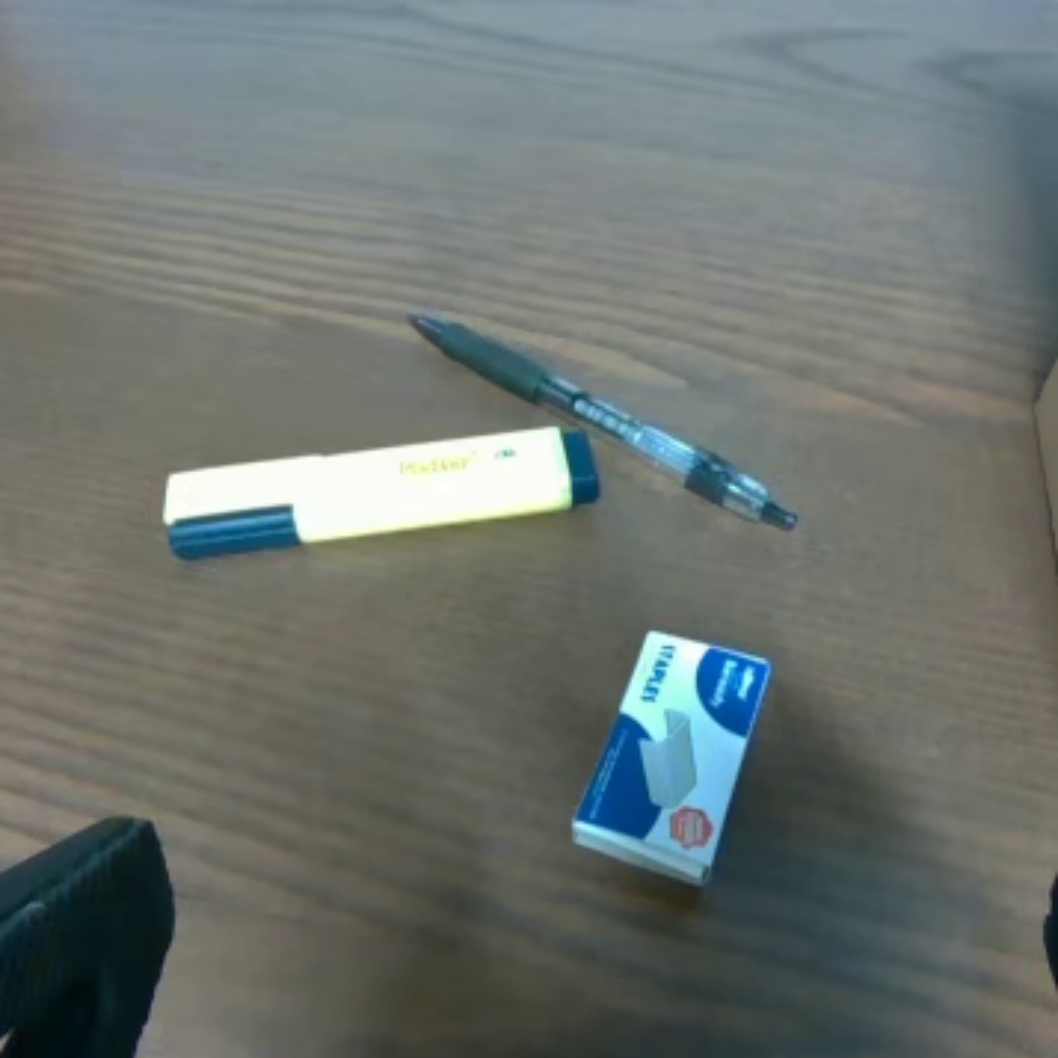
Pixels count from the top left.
Q: Please estimate how far the highlighter located at 309,499 lies from the pen located at 718,484. Measure in centimetres.
A: 11.4 cm
Q: Let's figure out how wide the highlighter located at 309,499 is. Measure in centimetres.
A: 2.3 cm
Q: please estimate depth for the pen located at 718,484
Measure in centimetres.
A: 27.7 cm
